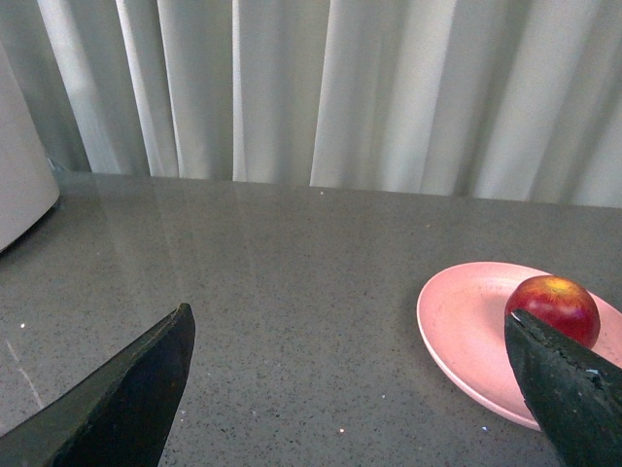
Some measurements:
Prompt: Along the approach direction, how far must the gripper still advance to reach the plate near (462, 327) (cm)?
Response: Around 23.9cm forward.

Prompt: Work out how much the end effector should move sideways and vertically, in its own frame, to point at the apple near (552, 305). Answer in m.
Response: The sideways and vertical offset from the gripper's axis to the apple near (552, 305) is 0.215m to the right and 0.161m down.

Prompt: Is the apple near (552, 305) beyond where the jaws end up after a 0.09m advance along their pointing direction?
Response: yes

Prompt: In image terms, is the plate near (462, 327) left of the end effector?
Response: no

